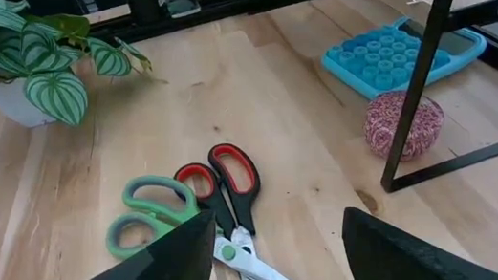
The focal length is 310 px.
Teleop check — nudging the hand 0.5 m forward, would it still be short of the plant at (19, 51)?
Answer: No
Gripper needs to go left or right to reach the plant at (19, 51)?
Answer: Left, no doubt.
